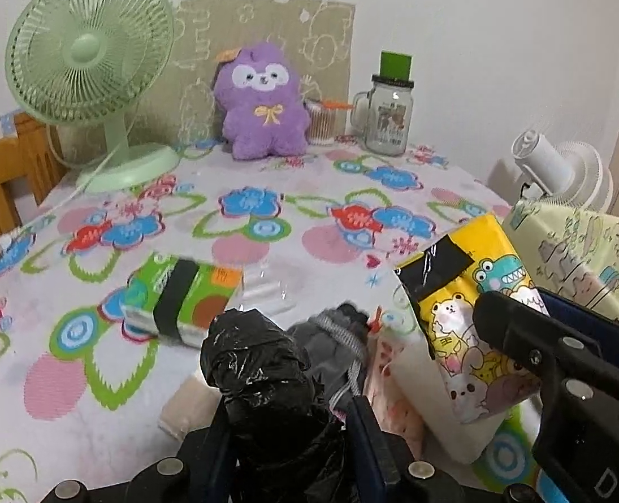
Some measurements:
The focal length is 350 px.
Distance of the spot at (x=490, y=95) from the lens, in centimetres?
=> approx. 71.3 centimetres
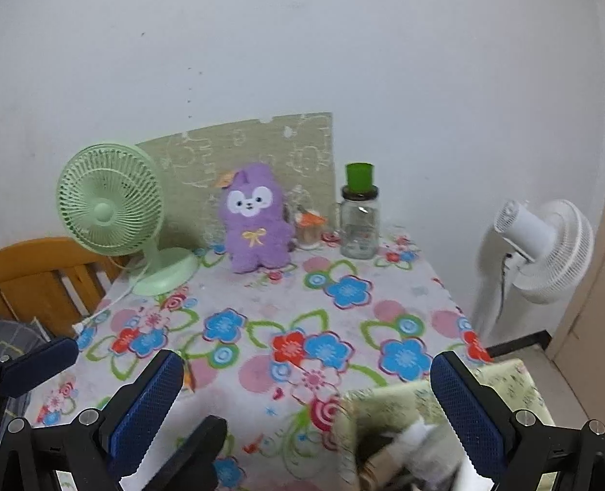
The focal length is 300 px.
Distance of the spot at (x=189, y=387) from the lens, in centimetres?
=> approx. 34.8 centimetres
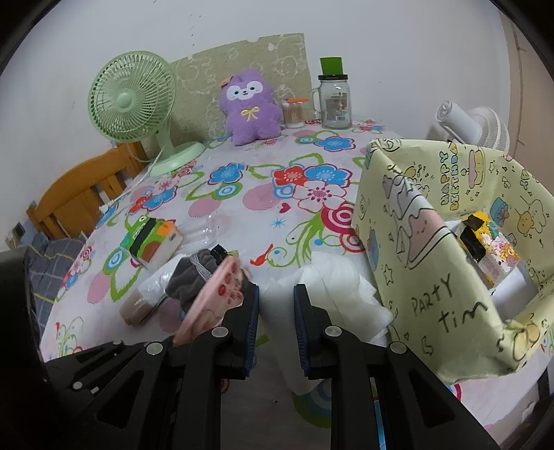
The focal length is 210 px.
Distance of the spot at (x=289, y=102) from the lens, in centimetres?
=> approx. 42.6 centimetres
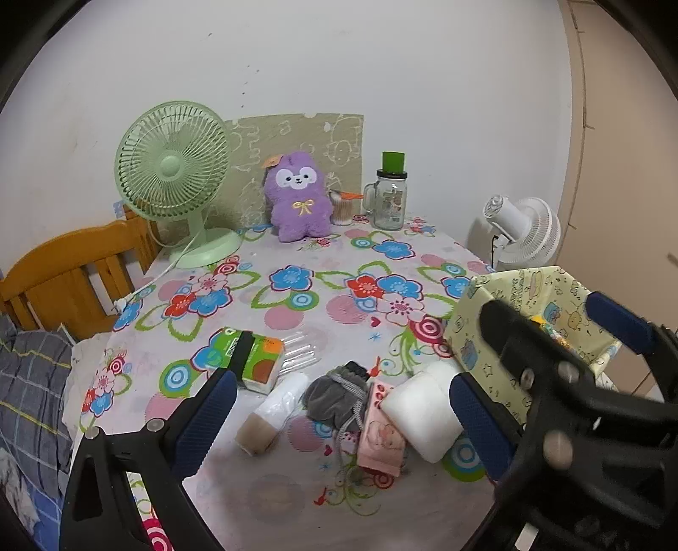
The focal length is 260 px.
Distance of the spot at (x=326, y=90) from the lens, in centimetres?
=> approx. 48.8 centimetres
